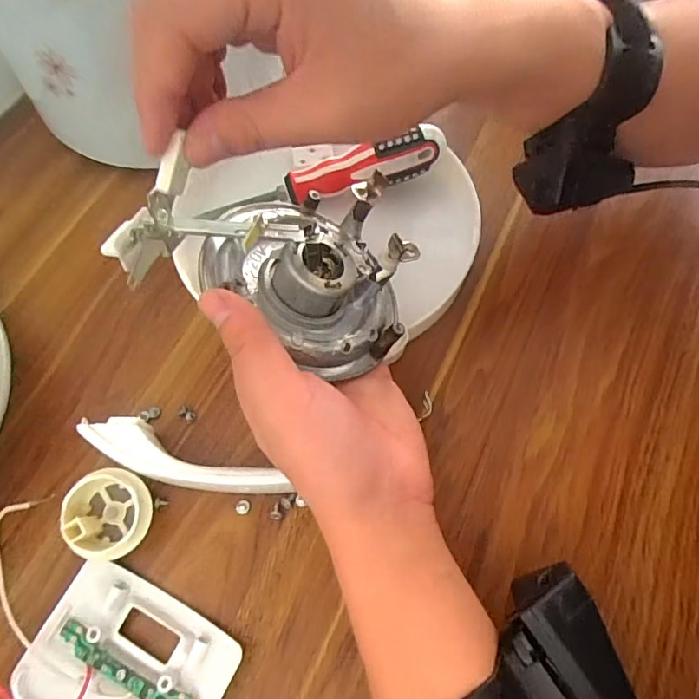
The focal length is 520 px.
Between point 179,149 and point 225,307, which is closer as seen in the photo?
point 179,149

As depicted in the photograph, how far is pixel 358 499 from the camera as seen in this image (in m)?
0.210

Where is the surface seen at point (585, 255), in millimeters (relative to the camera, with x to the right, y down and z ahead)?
(163, -65, 356)

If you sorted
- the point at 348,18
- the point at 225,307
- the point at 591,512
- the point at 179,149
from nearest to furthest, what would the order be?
the point at 348,18, the point at 179,149, the point at 225,307, the point at 591,512

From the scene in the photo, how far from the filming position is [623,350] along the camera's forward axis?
1.079ft

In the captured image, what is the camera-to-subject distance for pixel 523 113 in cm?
26.0

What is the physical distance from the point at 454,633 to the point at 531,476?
119 millimetres

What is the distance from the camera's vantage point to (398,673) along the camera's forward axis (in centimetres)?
19.8

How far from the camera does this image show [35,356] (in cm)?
34.1

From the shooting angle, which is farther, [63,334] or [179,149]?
[63,334]

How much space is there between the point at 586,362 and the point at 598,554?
11.4 centimetres

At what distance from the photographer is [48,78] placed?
0.340 metres

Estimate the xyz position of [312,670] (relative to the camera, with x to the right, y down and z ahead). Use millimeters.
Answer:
(-19, 164, 264)

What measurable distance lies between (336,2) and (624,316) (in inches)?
10.45

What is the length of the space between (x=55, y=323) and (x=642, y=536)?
38.6 cm

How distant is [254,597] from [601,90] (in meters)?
0.314

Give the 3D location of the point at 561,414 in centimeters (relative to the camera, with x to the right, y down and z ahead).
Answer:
(12.8, 3.9, 31.1)

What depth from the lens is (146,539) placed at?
0.952ft

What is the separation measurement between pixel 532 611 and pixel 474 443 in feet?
0.355

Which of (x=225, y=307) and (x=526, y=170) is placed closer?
(x=225, y=307)

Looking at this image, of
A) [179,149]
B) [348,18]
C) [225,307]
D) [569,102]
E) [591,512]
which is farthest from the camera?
[591,512]

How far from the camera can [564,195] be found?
27.1 cm

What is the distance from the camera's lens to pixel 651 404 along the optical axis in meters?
0.311
